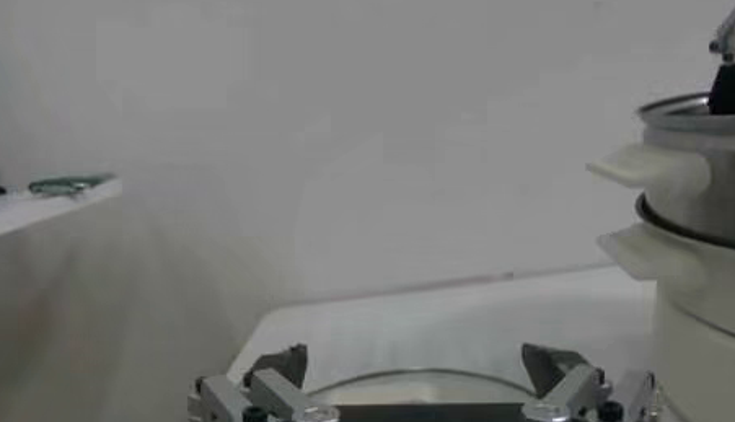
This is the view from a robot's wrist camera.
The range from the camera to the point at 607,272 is 66.0 cm.
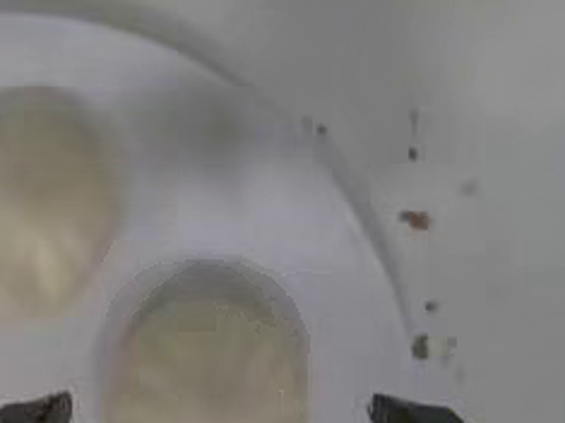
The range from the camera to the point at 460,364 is 36.0 cm.
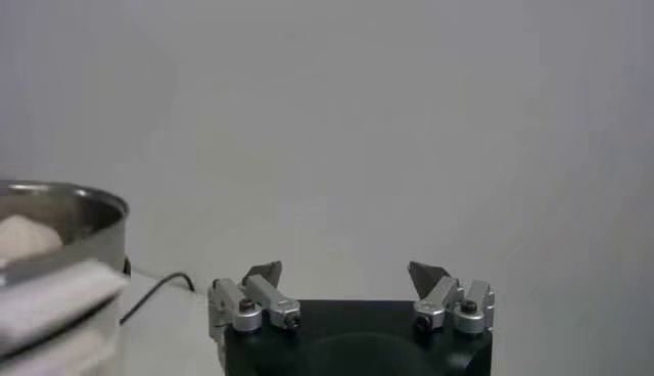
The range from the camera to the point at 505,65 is 40.1 cm.
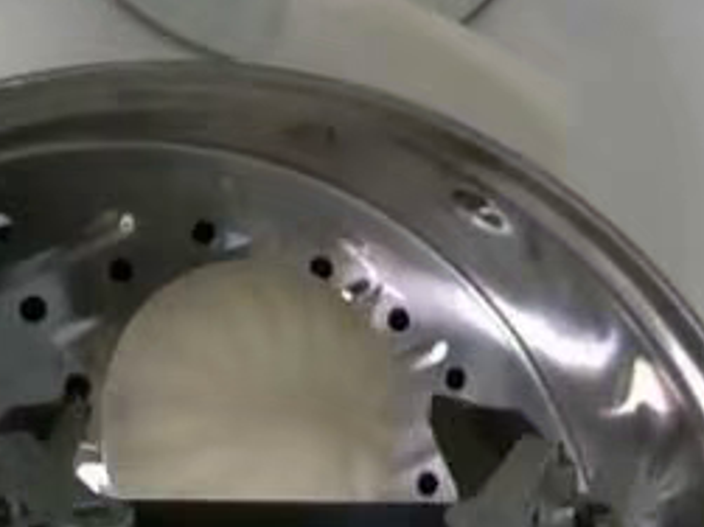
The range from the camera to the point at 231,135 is 23.7 cm.
